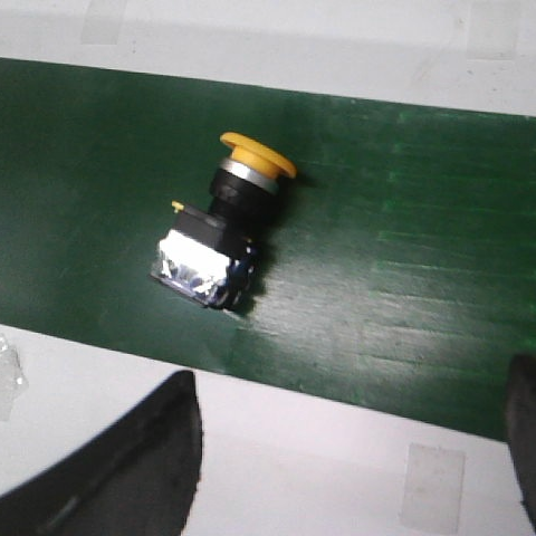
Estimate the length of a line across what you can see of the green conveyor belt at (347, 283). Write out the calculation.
Real size ≈ 14.9 cm
Edge pixels: (335, 399), (368, 100)
Apparent size = sqrt((368 - 335)^2 + (399 - 100)^2) = 301 px
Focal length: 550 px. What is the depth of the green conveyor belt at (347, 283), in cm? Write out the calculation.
Depth = focal length * real size / apparent size = 550 * 14.9 / 301 = 27.2 cm
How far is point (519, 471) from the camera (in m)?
0.11
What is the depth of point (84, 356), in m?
0.35
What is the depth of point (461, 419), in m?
0.24
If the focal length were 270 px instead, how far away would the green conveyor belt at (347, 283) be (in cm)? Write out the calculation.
Depth = focal length * real size / apparent size = 270 * 14.9 / 301 = 13.4 cm
